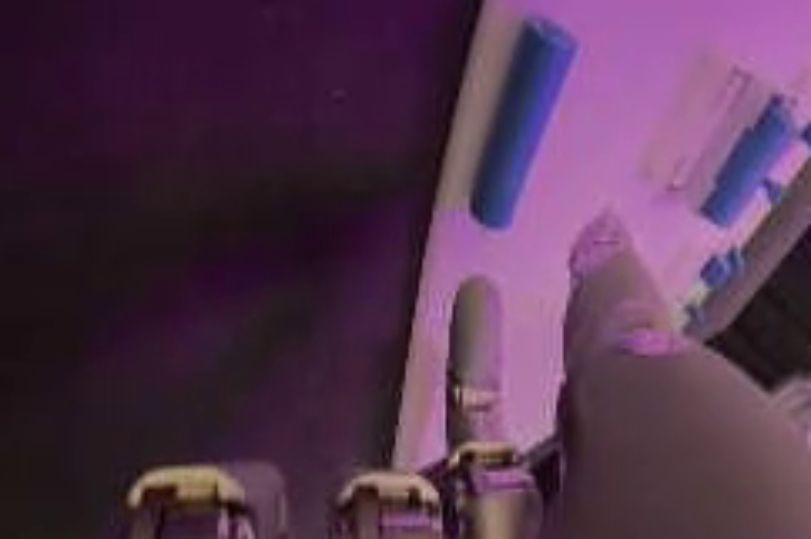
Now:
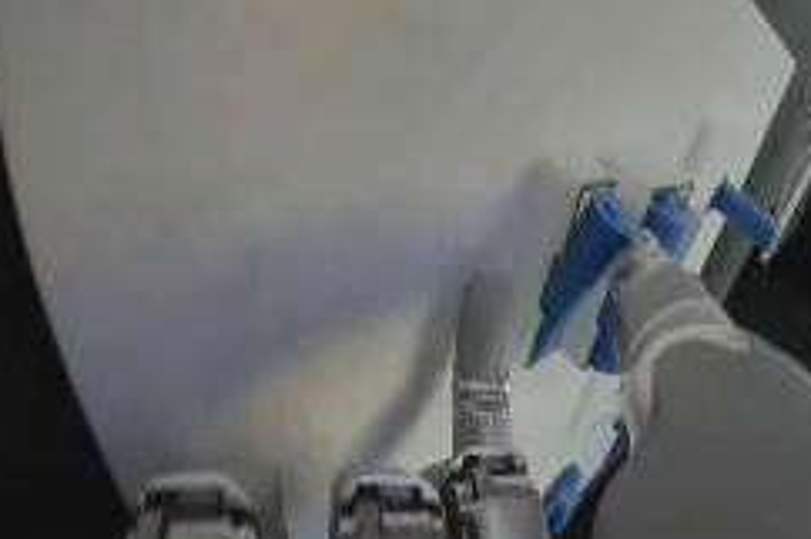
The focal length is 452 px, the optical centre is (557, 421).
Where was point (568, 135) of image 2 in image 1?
[724, 36]
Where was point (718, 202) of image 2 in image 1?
[808, 135]
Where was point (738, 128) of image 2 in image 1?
out of view
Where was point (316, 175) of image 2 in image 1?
out of view
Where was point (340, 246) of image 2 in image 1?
[603, 43]
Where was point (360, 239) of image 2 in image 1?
[612, 45]
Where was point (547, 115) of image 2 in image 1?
[718, 18]
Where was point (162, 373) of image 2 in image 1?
[499, 63]
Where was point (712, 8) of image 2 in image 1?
out of view
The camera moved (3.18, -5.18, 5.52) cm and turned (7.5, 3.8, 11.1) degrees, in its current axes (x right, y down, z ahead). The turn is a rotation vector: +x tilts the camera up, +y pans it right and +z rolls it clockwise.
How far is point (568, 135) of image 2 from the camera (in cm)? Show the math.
Same point in image 1: (724, 36)
Lens distortion: too large to triangulate
Depth by eye ≈ 11.9 cm
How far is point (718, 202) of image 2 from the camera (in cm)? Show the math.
Same point in image 1: (808, 135)
Lens distortion: too large to triangulate
Depth by eye ≈ 24.4 cm
